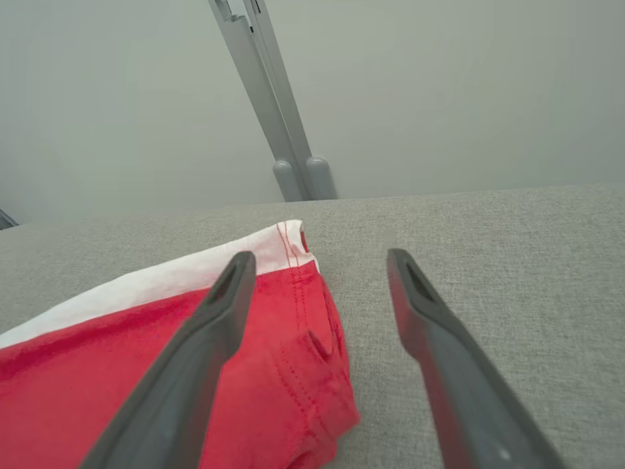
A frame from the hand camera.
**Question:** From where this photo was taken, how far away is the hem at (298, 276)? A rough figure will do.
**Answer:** about 22 centimeters

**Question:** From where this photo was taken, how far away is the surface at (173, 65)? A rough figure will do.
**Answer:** about 51 centimeters

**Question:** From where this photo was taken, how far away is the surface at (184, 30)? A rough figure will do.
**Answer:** about 47 centimeters

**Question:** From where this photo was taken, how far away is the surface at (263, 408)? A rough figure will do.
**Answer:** about 15 centimeters

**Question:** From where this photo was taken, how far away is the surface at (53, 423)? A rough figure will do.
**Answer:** about 19 centimeters

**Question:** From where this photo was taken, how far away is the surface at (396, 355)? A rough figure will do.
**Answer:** about 19 centimeters

